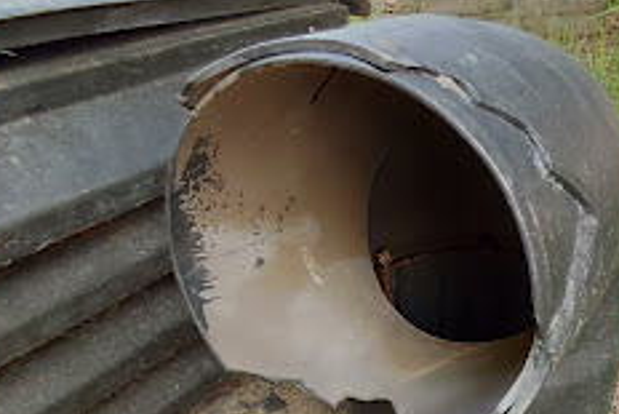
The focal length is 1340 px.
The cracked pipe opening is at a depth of 712mm.
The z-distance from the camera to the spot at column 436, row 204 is 749mm.
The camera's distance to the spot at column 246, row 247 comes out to 679mm.
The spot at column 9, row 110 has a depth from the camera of 655mm.
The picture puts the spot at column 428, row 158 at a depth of 736mm.
